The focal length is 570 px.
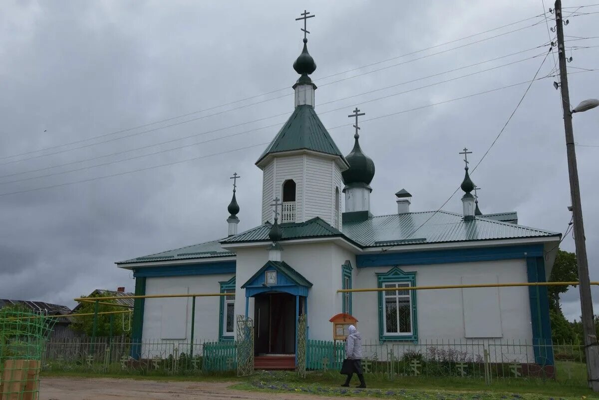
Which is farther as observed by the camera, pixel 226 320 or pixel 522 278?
pixel 226 320

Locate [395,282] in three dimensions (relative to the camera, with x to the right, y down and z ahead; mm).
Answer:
(3017, 2592, 17953)

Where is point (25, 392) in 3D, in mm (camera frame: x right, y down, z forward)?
(-3636, 2551, 7539)

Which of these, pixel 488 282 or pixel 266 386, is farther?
pixel 488 282

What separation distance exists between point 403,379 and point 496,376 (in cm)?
241

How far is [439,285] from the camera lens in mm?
17422

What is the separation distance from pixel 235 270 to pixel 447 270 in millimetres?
7026

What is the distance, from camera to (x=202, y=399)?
31.9 ft

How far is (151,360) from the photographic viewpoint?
55.0 ft

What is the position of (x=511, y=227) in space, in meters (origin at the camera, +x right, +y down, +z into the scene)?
(6.61, 0.86, 17.70)

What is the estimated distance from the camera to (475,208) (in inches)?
1205

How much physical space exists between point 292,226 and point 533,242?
275 inches

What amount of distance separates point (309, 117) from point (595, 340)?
11011 millimetres

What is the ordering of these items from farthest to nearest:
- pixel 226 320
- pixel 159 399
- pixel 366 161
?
pixel 366 161
pixel 226 320
pixel 159 399

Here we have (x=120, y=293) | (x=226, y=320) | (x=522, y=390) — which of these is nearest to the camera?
(x=522, y=390)

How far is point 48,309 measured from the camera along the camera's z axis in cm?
4731

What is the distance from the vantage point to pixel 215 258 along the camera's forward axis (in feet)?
66.7

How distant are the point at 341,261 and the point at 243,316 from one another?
10.9ft

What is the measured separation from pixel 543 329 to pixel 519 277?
156cm

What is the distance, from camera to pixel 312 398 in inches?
396

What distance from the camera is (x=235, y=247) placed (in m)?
17.2

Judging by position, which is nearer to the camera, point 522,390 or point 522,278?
point 522,390

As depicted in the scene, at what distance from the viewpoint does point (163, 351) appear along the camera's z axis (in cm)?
2050
